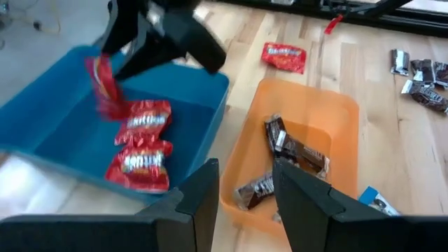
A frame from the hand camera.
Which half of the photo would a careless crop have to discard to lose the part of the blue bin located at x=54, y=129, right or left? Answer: Left
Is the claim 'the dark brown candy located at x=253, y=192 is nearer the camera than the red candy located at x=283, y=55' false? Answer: No
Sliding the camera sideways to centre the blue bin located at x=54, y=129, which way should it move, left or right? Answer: Left
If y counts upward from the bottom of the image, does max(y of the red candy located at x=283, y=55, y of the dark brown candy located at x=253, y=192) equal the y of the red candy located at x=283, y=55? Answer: Yes
